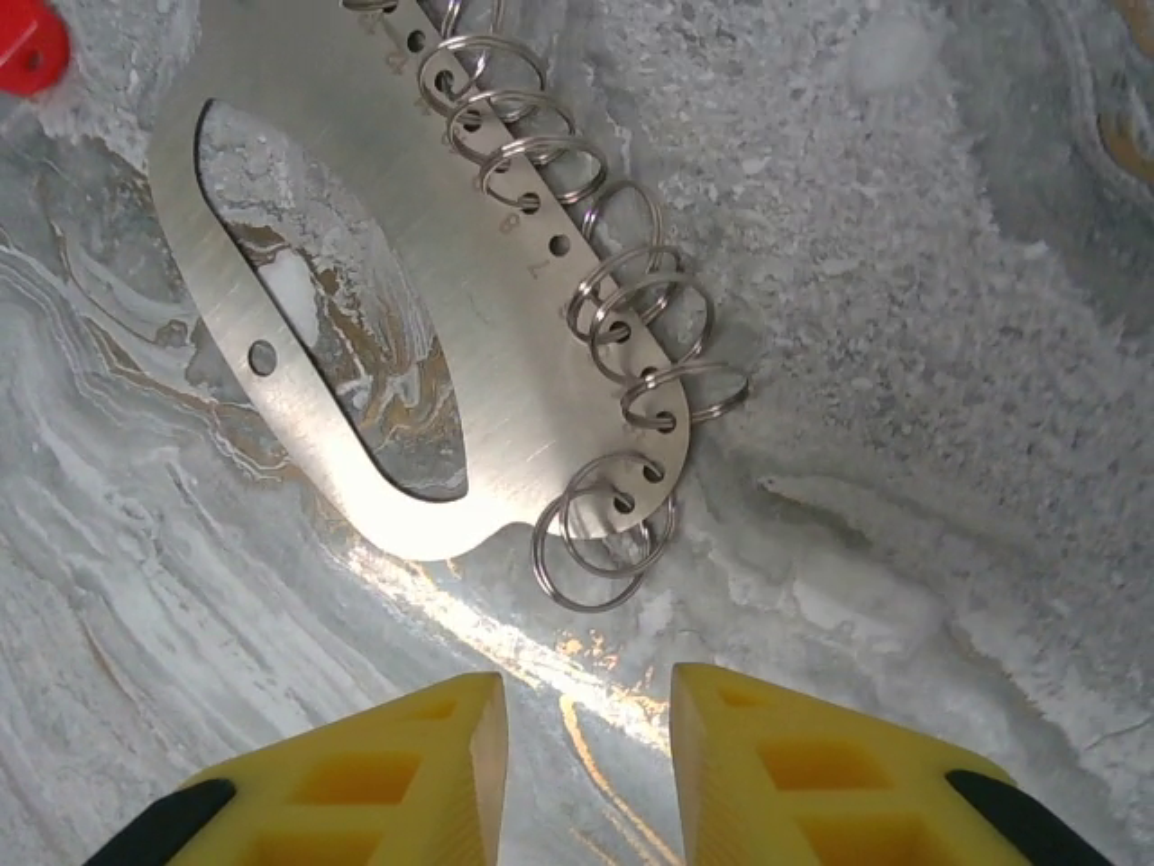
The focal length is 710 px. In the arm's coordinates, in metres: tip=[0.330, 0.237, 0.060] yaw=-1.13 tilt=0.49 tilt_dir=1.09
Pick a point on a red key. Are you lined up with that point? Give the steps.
Red key: pixel (33, 36)
Spot straight below the gripper: (658, 603)
Error right in the picture ≈ -0.146 m
Error up in the picture ≈ 0.127 m
Picture right, in the arm's axes = (cos(yaw), sin(yaw)) = (cos(-1.13), sin(-1.13)) = (0.427, -0.904)
Picture up, in the arm's axes = (-sin(yaw), cos(yaw)) = (0.904, 0.427)
Move = error right * picture right + error up * picture up = -0.146 * (0.427, -0.904) + 0.127 * (0.904, 0.427) = (0.052, 0.186) m
New position = tip + move = (0.330, 0.237) + (0.052, 0.186) = (0.382, 0.423) m
Length of the move = sqrt(0.052^2 + 0.186^2) = 0.193 m
Lined up (within 0.02 m)? 0.193 >= 0.02, so no
